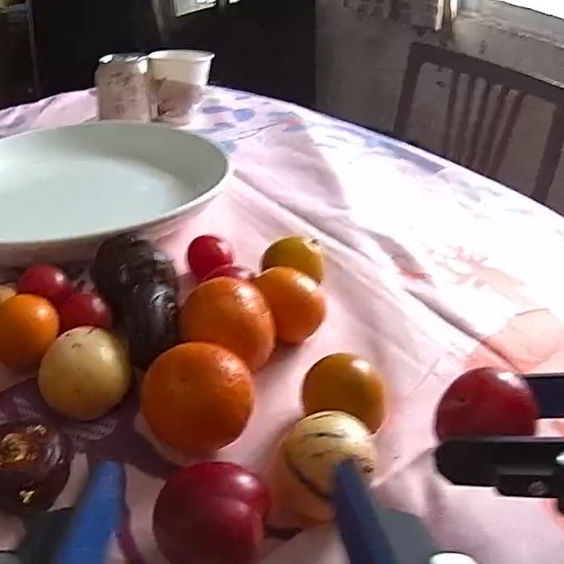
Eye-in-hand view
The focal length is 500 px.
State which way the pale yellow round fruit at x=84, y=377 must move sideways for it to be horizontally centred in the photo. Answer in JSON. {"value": "right"}
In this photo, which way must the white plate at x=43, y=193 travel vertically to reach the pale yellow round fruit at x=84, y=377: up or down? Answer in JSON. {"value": "down"}
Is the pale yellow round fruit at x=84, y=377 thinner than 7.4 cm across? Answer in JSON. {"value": true}
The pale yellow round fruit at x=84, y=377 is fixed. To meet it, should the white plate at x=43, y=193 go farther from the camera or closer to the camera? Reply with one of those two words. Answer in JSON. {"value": "closer"}
